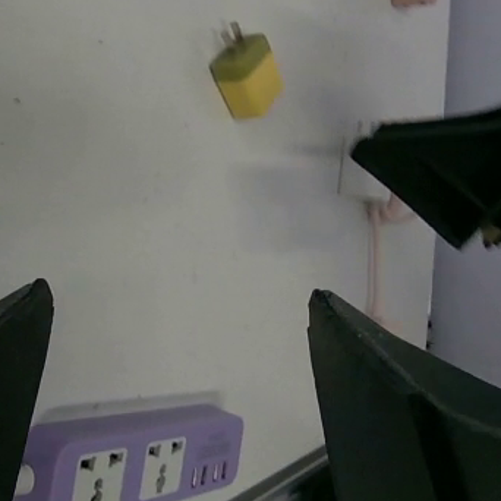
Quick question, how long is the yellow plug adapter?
6.4 centimetres.
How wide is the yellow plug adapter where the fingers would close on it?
4.3 centimetres.
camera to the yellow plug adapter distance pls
38.0 centimetres.
